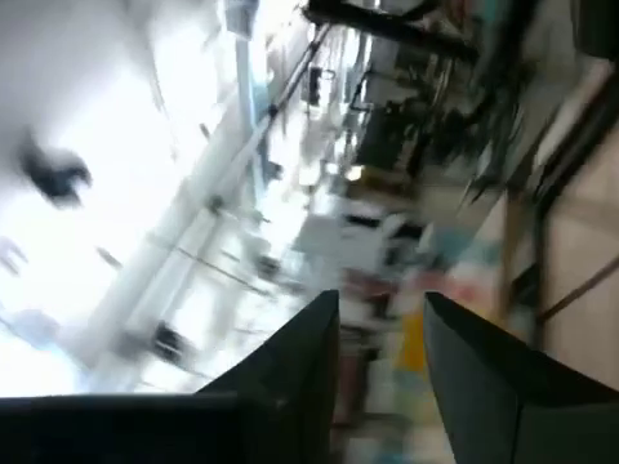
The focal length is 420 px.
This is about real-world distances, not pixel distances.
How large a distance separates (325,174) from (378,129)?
0.77 m

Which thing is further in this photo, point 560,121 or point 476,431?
point 560,121

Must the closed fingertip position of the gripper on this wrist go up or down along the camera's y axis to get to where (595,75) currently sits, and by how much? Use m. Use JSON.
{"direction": "up", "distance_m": 0.249}

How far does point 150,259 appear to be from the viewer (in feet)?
12.18

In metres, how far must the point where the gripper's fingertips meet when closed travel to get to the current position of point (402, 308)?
0.35

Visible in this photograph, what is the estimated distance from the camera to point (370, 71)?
15.134 feet

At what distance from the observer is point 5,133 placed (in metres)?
2.30

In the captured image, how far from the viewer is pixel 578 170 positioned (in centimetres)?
56.0

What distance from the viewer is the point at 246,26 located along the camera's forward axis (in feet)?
12.00

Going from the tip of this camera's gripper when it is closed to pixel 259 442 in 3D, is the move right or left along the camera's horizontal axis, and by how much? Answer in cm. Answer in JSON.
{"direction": "left", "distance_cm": 2.4}

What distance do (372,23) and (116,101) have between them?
2.47 m

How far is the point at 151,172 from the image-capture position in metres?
3.42

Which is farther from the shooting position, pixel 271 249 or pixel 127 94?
pixel 271 249

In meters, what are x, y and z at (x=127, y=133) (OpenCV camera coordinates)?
(-1.292, -0.703, 3.090)

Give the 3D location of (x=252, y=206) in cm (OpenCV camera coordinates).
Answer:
(-62.2, -27.7, 469.7)

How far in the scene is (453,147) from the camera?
4.37 m

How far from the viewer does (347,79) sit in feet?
15.20

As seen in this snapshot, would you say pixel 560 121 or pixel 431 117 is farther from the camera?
pixel 431 117

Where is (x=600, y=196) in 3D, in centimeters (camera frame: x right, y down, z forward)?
(35.6, -4.4, 48.1)

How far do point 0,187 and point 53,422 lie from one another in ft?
9.35

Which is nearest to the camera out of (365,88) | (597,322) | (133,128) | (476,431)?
(476,431)

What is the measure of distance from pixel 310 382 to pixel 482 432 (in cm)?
3.1

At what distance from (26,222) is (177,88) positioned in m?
1.52

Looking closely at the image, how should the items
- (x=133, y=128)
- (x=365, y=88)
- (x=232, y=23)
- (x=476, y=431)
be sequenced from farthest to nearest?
1. (x=365, y=88)
2. (x=232, y=23)
3. (x=133, y=128)
4. (x=476, y=431)

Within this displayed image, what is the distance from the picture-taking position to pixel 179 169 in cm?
376.1

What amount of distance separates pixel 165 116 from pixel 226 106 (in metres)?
0.89

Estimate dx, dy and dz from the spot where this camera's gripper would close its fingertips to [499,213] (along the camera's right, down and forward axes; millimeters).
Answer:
(159, -38, 270)
